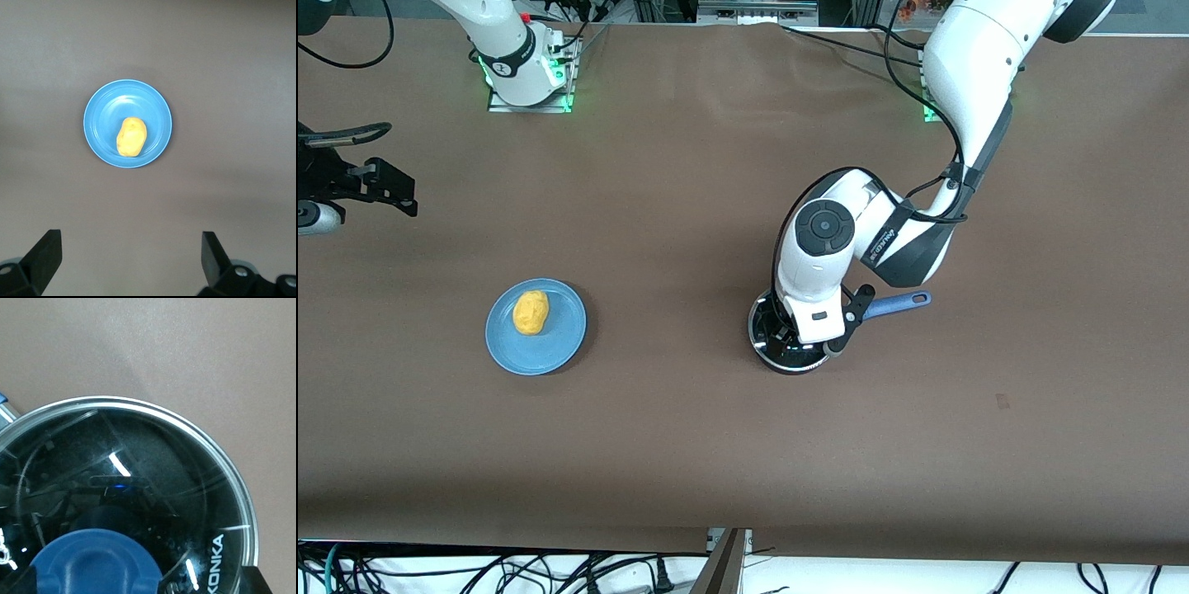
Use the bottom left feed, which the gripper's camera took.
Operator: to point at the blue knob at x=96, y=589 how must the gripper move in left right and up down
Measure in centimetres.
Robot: left: 1.8 and down: 0.1
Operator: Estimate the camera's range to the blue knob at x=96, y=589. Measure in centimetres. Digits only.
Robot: 14.9
